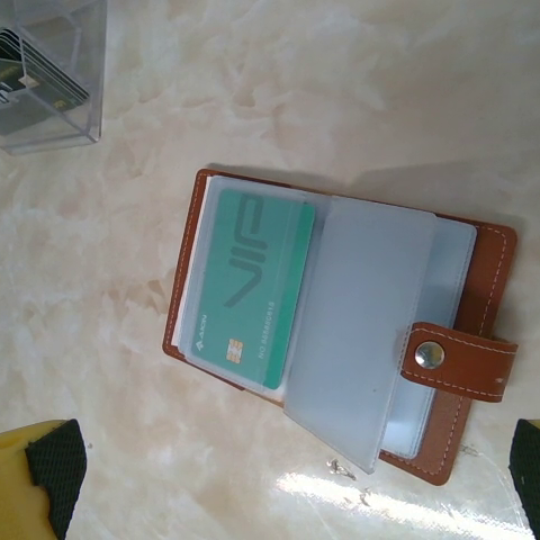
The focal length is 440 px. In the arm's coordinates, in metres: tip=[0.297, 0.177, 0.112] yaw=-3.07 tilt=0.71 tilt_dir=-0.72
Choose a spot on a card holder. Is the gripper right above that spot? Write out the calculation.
Card holder: at (352, 411)
Spot straight below the gripper: (403, 382)
Offset right in the image ≈ -0.024 m
Offset up in the image ≈ -0.015 m
Image right, in the arm's axes = (cos(yaw), sin(yaw)) = (cos(-3.07), sin(-3.07)) = (-0.997, -0.072)
Image up, in the arm's axes = (-sin(yaw), cos(yaw)) = (0.072, -0.997)
Move = offset right · image right + offset up · image up = -0.024 · (-0.997, -0.072) + (-0.015) · (0.072, -0.997) = (0.023, 0.017) m
Target = tip + move = (0.297, 0.177) + (0.023, 0.017) = (0.320, 0.194) m
Distance to move = √(0.023² + 0.017²) = 0.029 m
Lined up (within 0.02 m)? 0.029 ≥ 0.02, so no
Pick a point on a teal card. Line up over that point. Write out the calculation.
Teal card: at (262, 233)
Spot straight below the gripper: (403, 382)
Offset right in the image ≈ -0.070 m
Offset up in the image ≈ 0.059 m
Image right, in the arm's axes = (cos(yaw), sin(yaw)) = (cos(-3.07), sin(-3.07)) = (-0.997, -0.072)
Image up, in the arm's axes = (-sin(yaw), cos(yaw)) = (0.072, -0.997)
Move = offset right · image right + offset up · image up = -0.070 · (-0.997, -0.072) + 0.059 · (0.072, -0.997) = (0.074, -0.054) m
Target = tip + move = (0.297, 0.177) + (0.074, -0.054) = (0.371, 0.123) m
Distance to move = √(0.074² + (-0.054)²) = 0.092 m
Lined up before the move (within 0.02 m)? 0.092 ≥ 0.02, so no
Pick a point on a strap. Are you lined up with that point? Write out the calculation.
Strap: at (465, 365)
Spot straight below the gripper: (403, 382)
Offset right in the image ≈ 0.020 m
Offset up in the image ≈ 0.007 m
Image right, in the arm's axes = (cos(yaw), sin(yaw)) = (cos(-3.07), sin(-3.07)) = (-0.997, -0.072)
Image up, in the arm's axes = (-sin(yaw), cos(yaw)) = (0.072, -0.997)
Move = offset right · image right + offset up · image up = 0.020 · (-0.997, -0.072) + 0.007 · (0.072, -0.997) = (-0.019, -0.008) m
Target = tip + move = (0.297, 0.177) + (-0.019, -0.008) = (0.278, 0.169) m
Distance to move = √((-0.019)² + (-0.008)²) = 0.021 m
Lined up (within 0.02 m)? 0.021 ≥ 0.02, so no
